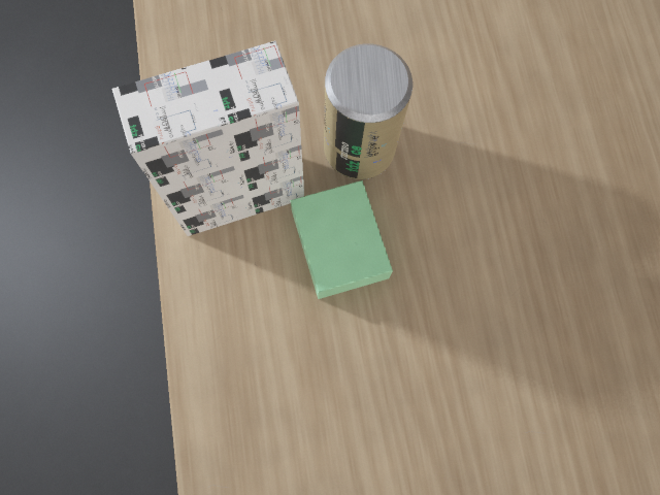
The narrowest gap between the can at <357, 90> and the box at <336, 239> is 1.1 cm.
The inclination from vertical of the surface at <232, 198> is 0°.
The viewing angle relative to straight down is 16°.
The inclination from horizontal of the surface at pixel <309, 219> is 0°.
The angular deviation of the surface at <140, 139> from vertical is 90°.
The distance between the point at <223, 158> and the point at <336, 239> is 13.5 cm.
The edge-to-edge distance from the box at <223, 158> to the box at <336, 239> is 0.7 cm.
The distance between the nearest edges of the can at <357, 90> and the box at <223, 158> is 3.1 cm.
